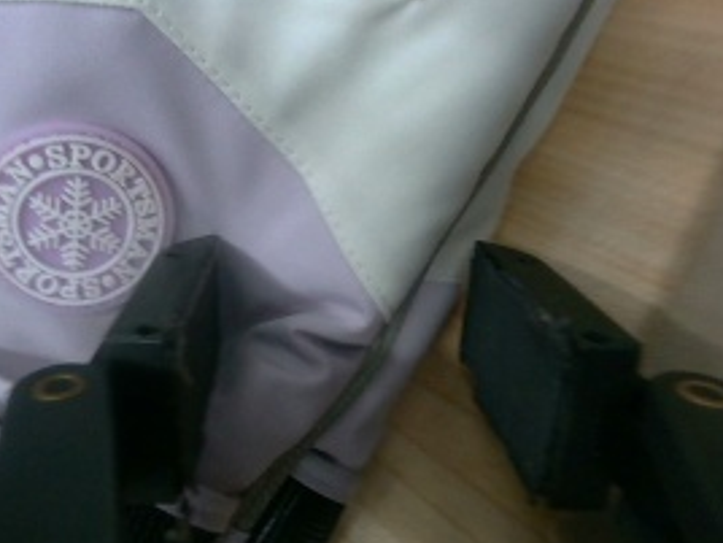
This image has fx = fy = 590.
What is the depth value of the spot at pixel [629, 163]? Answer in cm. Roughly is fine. 12 cm
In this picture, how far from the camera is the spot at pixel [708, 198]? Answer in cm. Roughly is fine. 11 cm
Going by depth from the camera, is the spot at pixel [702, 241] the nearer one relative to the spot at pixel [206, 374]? no
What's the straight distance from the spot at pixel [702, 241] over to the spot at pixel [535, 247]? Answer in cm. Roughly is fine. 3 cm
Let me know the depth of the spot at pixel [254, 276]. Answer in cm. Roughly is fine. 10 cm
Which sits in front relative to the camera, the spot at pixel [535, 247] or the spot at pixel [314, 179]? the spot at pixel [314, 179]
